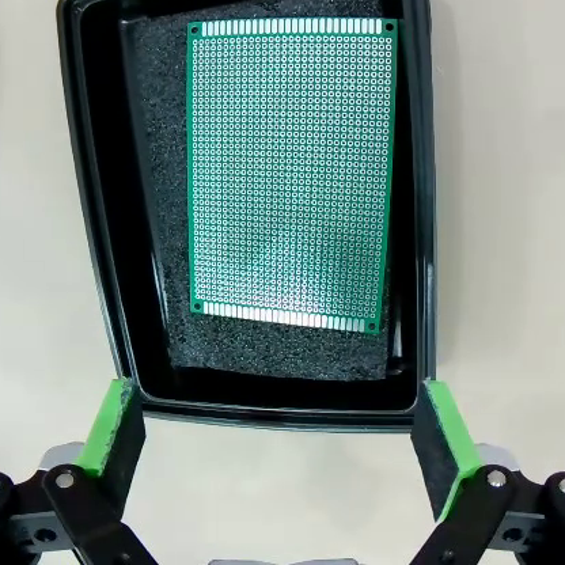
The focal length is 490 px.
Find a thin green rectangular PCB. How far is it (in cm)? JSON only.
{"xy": [291, 97], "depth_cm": 17.8}
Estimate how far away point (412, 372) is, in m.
0.184
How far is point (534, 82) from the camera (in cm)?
16.3
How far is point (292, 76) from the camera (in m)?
0.175
